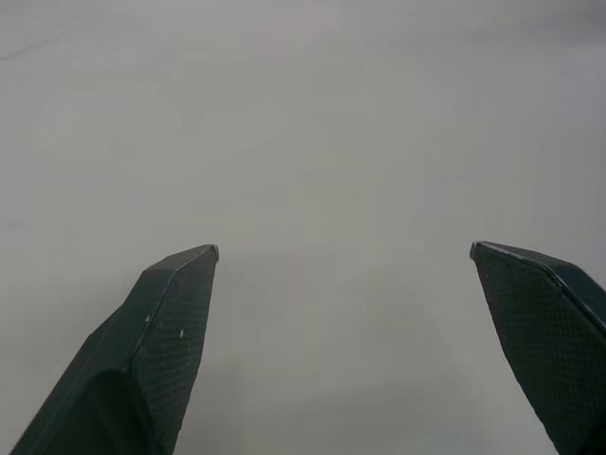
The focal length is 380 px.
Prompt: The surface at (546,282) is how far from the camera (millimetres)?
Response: 70 mm

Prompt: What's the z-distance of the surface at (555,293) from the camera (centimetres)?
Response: 6.8 cm

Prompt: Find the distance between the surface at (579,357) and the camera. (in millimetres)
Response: 63 mm

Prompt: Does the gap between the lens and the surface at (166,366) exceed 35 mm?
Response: yes

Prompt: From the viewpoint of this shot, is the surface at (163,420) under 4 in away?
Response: yes

